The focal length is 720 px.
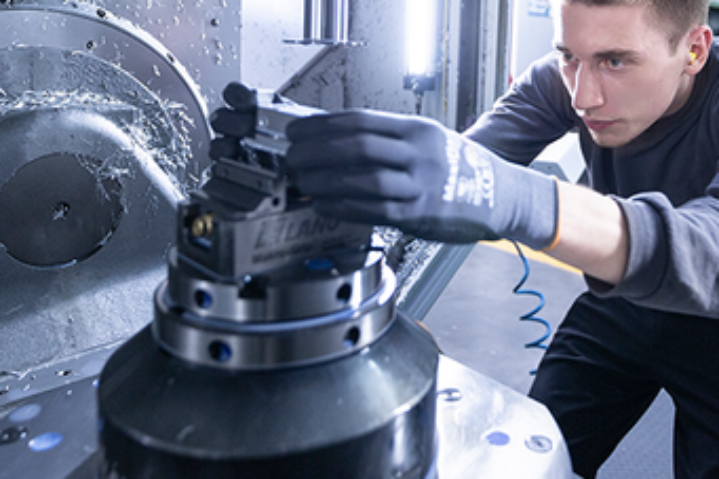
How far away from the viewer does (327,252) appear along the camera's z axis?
56cm

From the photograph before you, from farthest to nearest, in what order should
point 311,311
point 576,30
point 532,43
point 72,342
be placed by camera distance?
1. point 532,43
2. point 576,30
3. point 72,342
4. point 311,311

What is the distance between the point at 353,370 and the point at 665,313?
3.38 ft

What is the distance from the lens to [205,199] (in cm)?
53

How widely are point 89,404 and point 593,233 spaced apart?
0.51 metres

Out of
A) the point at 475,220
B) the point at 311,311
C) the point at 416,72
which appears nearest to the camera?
the point at 311,311

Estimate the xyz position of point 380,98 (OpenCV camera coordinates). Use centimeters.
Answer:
(5, -34, 174)

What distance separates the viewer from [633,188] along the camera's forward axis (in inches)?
56.9

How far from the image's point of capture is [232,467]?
1.46ft

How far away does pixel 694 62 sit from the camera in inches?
50.3

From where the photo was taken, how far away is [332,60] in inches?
61.9

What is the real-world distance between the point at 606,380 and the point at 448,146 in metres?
1.03

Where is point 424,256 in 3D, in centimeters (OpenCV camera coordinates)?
(14, 3, 160)

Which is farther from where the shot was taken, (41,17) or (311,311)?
(41,17)

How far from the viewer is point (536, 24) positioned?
5.54 meters

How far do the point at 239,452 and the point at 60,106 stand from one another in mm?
533

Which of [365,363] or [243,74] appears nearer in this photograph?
[365,363]

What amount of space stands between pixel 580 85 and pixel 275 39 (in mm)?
552

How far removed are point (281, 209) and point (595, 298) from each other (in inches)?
46.1

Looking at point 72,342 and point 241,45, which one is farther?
point 241,45

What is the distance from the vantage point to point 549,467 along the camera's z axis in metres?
0.61

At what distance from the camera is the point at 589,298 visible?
5.16 feet

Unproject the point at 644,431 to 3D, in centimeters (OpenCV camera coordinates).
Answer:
(85, 57, 229)
